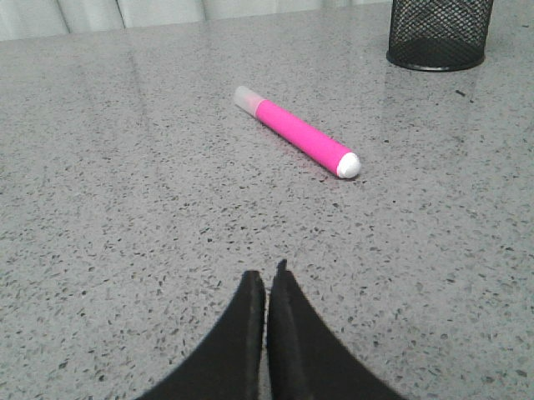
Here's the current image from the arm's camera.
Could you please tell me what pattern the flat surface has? Speckled, with dark flecks
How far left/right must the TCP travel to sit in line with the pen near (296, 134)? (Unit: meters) 0.021 to the right
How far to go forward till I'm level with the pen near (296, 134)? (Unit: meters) 0.154
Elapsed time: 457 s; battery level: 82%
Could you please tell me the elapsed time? The elapsed time is 457 s.
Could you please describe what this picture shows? A bright pink pen-like object with whitish ends lies on a grey speckled surface, with a black mesh container partly visible behind it and dark gripper tips in the foreground.
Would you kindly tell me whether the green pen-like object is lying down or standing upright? The pen-like object is lying down, but it is bright pink with whitish ends rather than green.
